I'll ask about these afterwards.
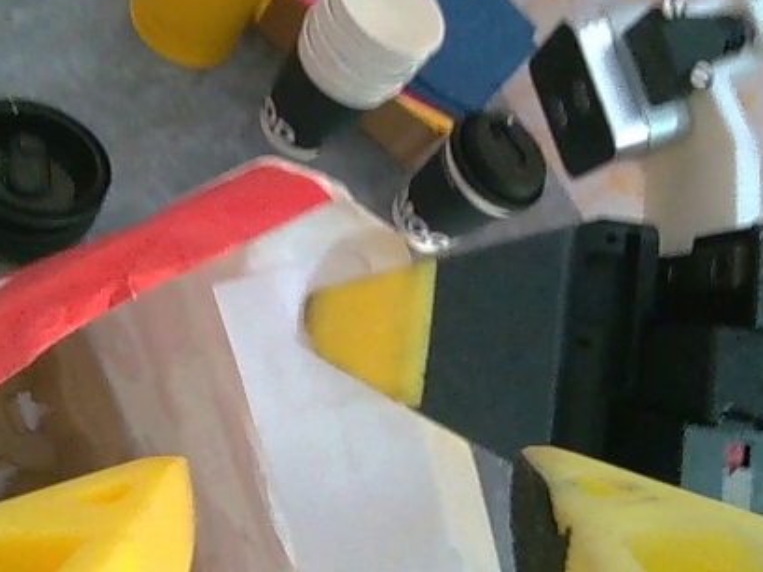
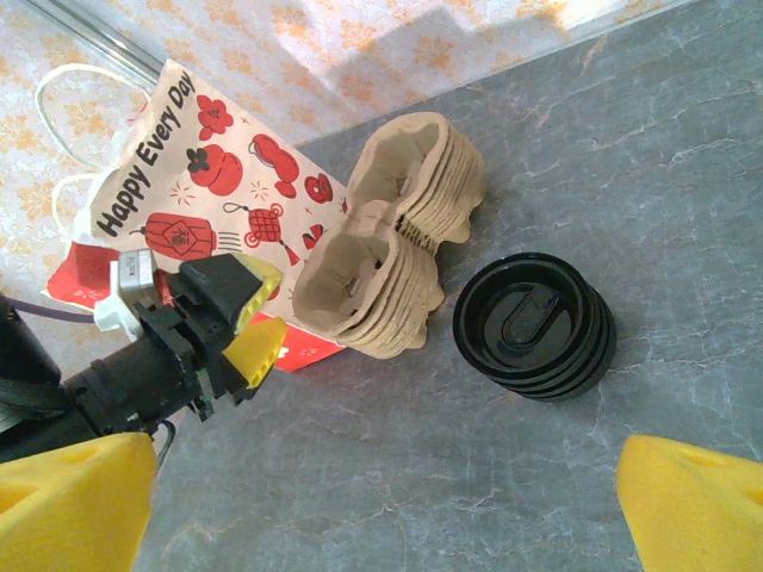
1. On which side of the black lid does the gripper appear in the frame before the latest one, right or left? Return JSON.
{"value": "right"}
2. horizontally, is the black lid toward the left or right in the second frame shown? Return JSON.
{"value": "right"}
